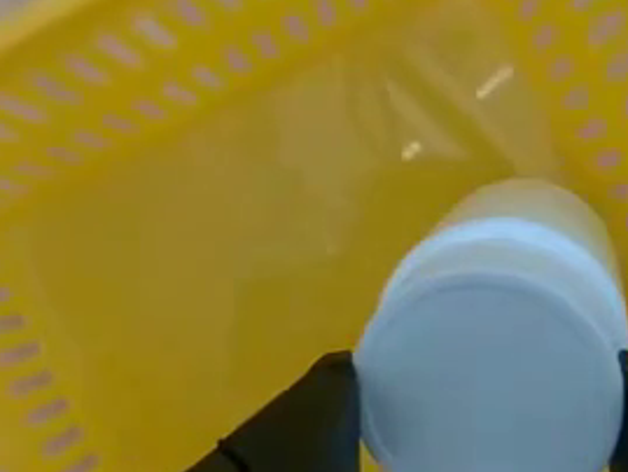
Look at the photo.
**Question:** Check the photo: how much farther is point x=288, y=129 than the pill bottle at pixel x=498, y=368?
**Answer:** 81 millimeters

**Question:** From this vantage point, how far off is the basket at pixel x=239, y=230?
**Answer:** 173 millimeters

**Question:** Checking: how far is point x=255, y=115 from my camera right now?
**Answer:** 171 millimeters

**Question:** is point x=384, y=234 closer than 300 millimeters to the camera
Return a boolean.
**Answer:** true

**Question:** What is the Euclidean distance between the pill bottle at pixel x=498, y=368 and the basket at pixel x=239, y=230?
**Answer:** 94 millimeters

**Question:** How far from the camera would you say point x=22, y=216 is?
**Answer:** 178 millimeters

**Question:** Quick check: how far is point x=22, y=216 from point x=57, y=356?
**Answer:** 32 millimeters

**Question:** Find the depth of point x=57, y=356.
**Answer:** 178 millimeters

